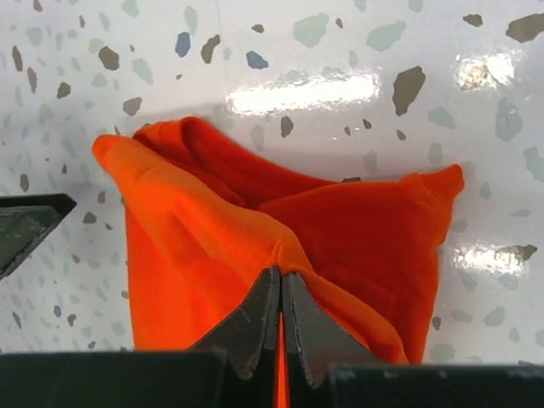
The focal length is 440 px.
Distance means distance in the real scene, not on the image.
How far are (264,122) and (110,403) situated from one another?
0.813 ft

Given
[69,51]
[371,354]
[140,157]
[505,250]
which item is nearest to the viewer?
[371,354]

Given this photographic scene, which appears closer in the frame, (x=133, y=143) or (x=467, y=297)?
(x=467, y=297)

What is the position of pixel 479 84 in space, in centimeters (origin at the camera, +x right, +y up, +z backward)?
(9.8, 5.7, -20.6)

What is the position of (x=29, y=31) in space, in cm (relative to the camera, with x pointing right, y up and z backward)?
(-19.5, 13.9, -36.1)

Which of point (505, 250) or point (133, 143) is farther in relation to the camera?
point (133, 143)

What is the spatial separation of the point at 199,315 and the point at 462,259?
0.180 metres

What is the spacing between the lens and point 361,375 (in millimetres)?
32

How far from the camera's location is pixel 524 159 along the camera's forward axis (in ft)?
0.667

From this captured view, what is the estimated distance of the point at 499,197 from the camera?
0.699 feet

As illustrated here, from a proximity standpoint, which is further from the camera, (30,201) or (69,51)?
(69,51)

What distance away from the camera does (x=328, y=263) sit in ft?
0.816

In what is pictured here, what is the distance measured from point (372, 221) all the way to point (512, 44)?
0.345 ft

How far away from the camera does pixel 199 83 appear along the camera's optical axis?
0.289 m

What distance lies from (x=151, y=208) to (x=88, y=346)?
0.264 metres

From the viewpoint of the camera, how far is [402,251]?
23.1 cm

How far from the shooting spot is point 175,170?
0.253m

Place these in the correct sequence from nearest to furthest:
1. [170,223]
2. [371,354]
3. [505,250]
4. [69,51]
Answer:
[371,354] < [505,250] < [170,223] < [69,51]

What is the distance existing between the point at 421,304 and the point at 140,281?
21.2cm

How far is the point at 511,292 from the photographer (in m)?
0.220

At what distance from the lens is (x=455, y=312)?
237mm

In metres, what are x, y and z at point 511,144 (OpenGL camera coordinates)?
(0.114, 0.028, -0.205)

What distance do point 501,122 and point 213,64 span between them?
170 millimetres
